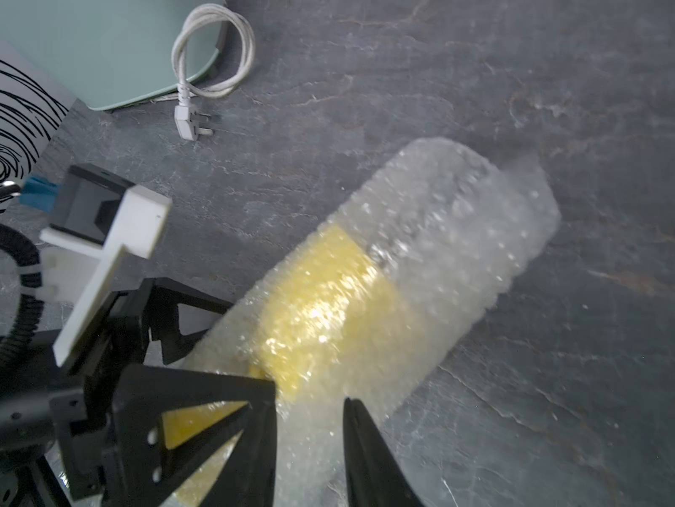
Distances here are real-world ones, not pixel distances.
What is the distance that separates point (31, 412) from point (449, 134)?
31.5 centimetres

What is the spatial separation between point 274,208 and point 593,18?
29.5 centimetres

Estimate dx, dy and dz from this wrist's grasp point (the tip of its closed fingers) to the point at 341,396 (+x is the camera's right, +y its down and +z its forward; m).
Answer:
(0.011, 0.023, 0.063)

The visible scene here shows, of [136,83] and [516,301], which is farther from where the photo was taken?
[136,83]

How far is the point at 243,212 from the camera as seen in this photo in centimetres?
27.9

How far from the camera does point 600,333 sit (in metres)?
0.191

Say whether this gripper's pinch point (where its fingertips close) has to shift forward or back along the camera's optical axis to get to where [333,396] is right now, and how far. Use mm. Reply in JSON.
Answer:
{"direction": "forward", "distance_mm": 63}

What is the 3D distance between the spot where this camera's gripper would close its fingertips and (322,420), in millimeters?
72

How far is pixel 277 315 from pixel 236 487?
0.105 metres

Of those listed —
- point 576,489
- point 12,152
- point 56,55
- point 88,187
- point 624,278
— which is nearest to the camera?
point 88,187

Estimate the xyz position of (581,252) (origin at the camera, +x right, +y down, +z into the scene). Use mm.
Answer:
(160, -1, 204)

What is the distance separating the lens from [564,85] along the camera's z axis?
0.235 m

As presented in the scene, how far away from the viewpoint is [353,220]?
6.41 inches

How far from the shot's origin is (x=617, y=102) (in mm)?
223

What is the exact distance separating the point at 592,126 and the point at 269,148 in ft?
0.866

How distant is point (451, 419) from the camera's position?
196mm

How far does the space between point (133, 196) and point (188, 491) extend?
0.155 metres

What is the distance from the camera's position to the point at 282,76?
0.313m

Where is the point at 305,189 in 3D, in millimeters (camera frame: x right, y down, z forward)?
(-32, -57, 269)

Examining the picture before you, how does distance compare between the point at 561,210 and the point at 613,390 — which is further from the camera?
the point at 561,210

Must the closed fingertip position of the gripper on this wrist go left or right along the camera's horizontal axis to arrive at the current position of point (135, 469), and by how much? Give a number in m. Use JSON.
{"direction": "left", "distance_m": 0.082}

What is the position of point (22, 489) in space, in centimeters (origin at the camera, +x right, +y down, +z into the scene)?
(-31.7, 22.2, 25.4)

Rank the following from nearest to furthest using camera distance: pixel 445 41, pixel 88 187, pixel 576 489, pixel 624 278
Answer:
pixel 88 187 < pixel 576 489 < pixel 624 278 < pixel 445 41

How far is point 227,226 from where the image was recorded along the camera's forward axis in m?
0.280

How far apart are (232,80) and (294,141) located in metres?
0.111

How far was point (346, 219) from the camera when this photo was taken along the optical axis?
16.5 centimetres

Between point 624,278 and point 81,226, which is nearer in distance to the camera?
point 81,226
